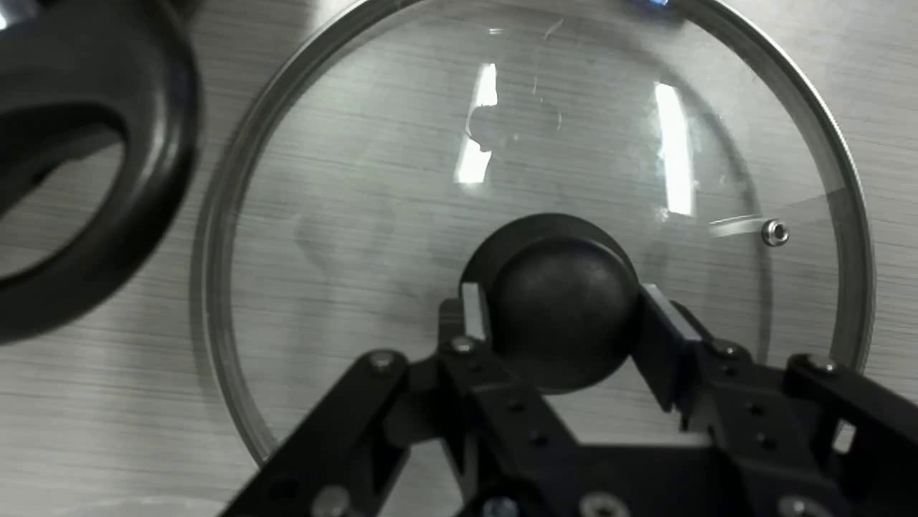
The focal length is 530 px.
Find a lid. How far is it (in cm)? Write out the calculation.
Position in the image: (457, 117)
Edge pixels: (201, 248), (846, 147)
Apparent size = √((846 − 201)² + (248 − 147)²) = 653 px
Actual size ≈ 25.3 cm
Depth = focal length × actual size / apparent size = 530 × 25.3 / 653 = 20.5 cm
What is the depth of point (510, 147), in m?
0.209
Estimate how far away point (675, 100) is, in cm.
21.3
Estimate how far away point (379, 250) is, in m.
0.206
